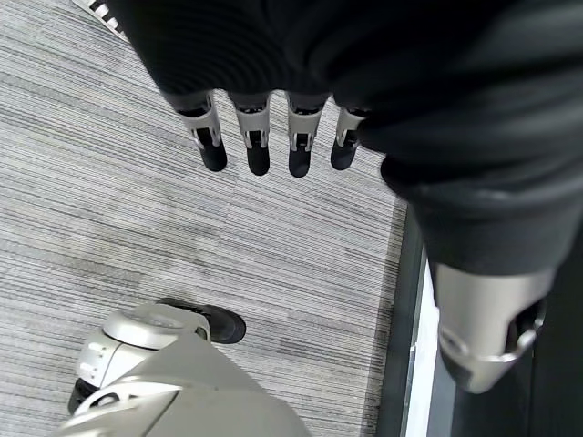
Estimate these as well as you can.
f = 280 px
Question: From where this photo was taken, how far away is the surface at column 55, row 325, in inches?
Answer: 19.7 in

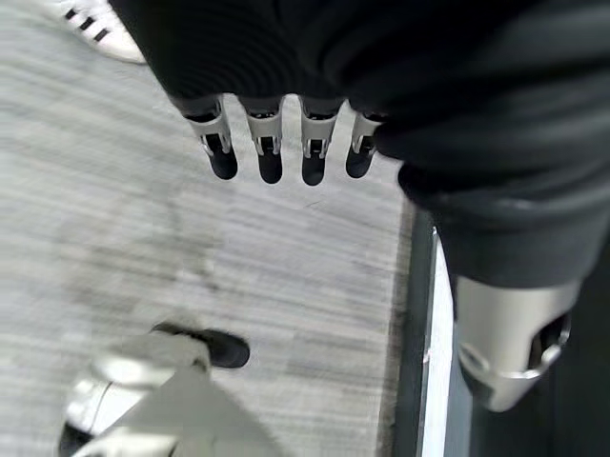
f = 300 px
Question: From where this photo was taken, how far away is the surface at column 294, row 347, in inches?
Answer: 24.8 in

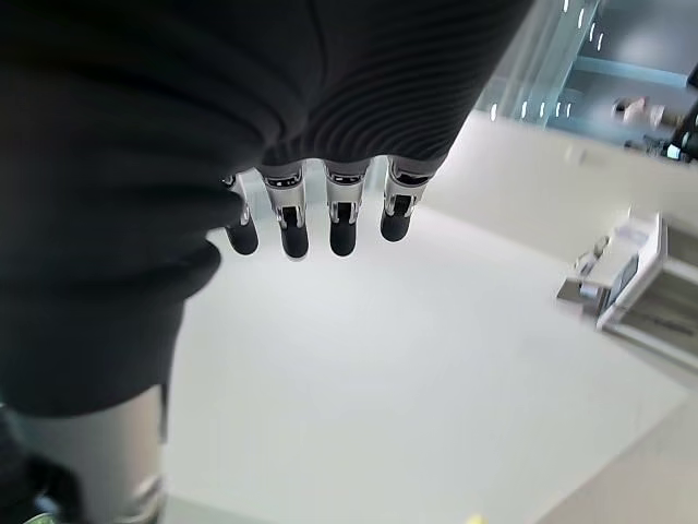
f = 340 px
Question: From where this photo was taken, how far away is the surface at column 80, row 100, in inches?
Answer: 1.3 in

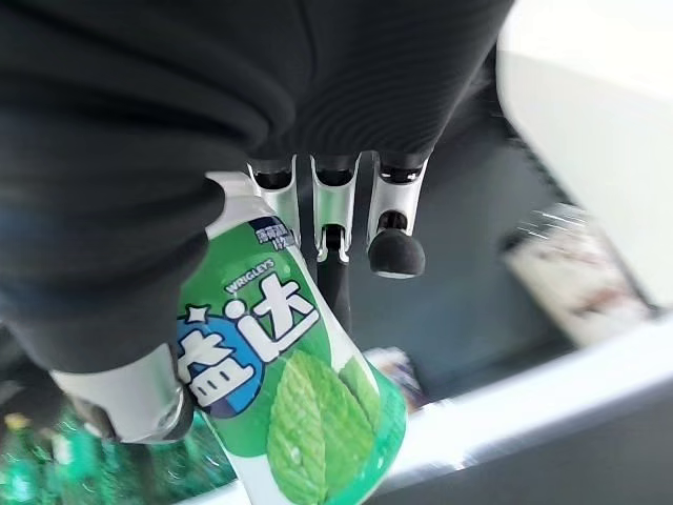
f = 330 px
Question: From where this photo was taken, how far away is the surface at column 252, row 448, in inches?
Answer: 3.6 in

